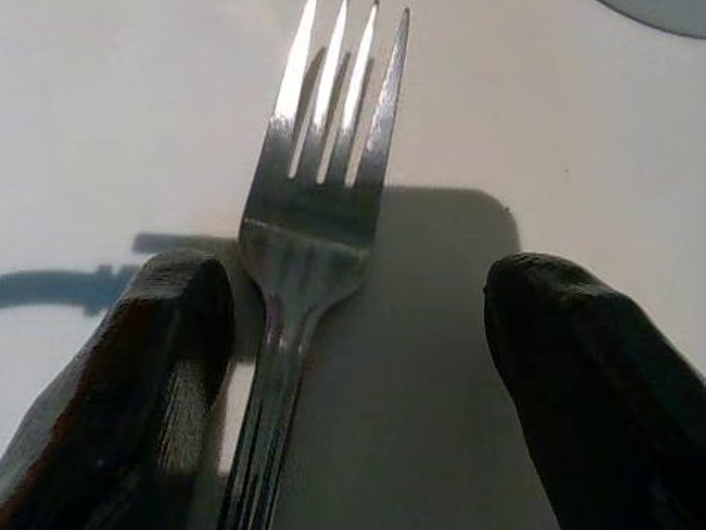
- What's the camera depth reading for the fork at (319, 191), in inches? Round it. Just the number.
= 5
- Please tell me the depth of the point at (595, 99) as seen from the camera. In inches, please. Round it. Just the number.
= 6
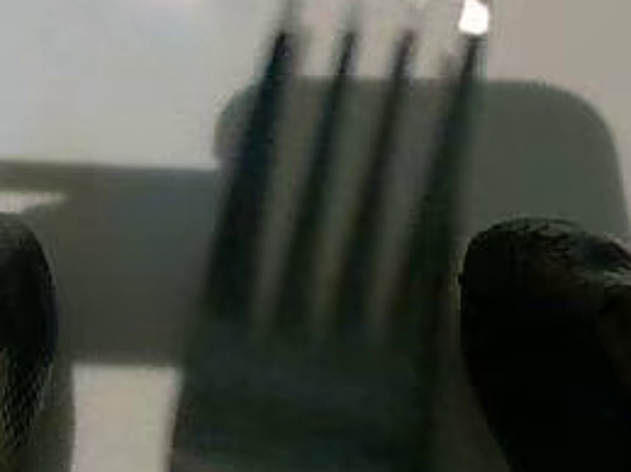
- What's the camera depth reading for the dark fork at (300, 448), in inches? Round it. Just the number.
= 4
- Please tell me the depth of the point at (615, 395) as seen from the camera. In inches, please. Round it. Just the number.
= 3
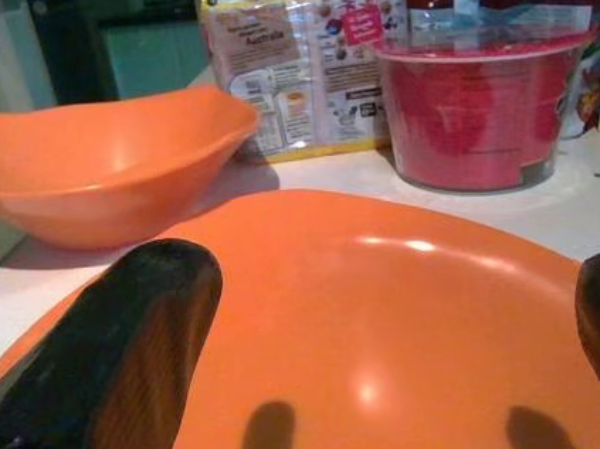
- What's the camera depth reading for the plate at (360, 350), in inches? Round it. Just the number.
= 9
- Please tell me the depth of the point at (135, 114) as seen from the camera. In inches, please. Round it. Just the number.
= 17
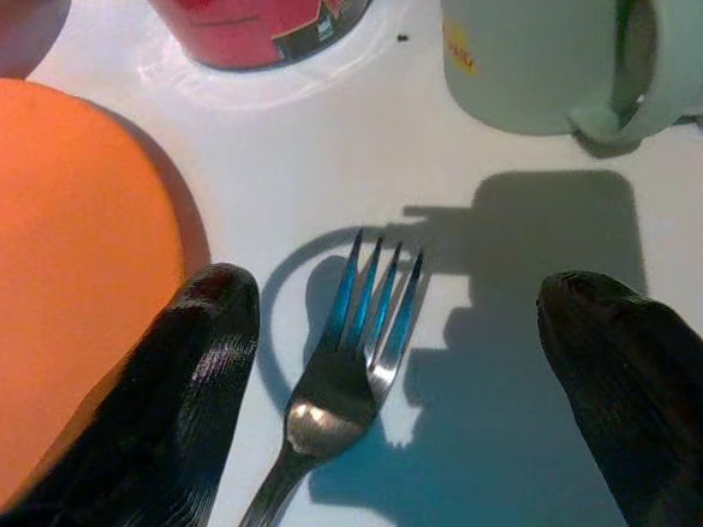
- What's the camera depth reading for the pale green mug at (543, 47), in inches? Round it. Just the number.
= 5
- Please tell me the depth of the point at (655, 507) as seen from the camera. In inches, please. Round it. Just the number.
= 3
